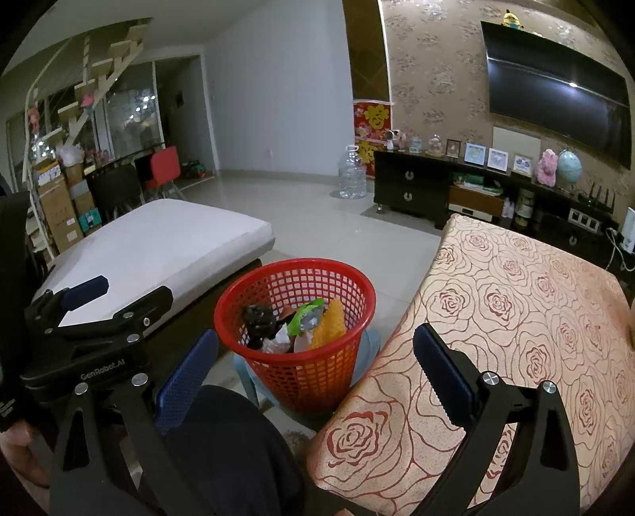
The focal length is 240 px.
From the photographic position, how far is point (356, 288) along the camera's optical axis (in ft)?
1.132

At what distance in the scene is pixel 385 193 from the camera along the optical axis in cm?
152.9

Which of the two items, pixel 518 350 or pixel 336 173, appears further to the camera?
pixel 336 173

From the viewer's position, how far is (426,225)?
1464 millimetres

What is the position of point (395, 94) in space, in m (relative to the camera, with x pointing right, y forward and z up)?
(0.614, 1.486, 1.278)

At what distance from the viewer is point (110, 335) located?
0.092m

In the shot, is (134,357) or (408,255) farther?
(408,255)

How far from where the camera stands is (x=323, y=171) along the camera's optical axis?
7.595 ft

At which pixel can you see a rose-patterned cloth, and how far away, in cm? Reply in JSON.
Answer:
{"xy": [516, 318], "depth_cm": 30.5}

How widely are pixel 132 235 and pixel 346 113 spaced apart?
1896 millimetres

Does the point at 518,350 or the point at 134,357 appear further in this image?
the point at 518,350

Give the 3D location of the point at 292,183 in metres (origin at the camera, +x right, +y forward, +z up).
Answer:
(-0.243, 2.456, 0.815)

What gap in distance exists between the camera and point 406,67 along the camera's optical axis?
130.7 centimetres

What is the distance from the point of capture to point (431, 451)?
178 mm

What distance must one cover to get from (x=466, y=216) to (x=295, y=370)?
57.45 inches

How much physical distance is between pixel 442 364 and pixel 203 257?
1.724 ft

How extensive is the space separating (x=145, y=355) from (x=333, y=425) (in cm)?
21.1

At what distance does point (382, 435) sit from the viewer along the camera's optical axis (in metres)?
0.206
